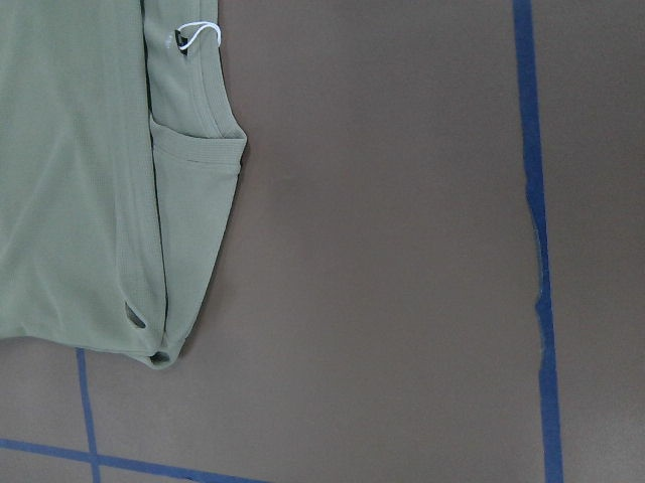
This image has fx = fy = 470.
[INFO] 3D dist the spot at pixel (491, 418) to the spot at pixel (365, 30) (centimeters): 26
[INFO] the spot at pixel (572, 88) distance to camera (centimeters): 26
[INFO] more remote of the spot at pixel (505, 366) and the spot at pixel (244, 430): spot at pixel (244, 430)
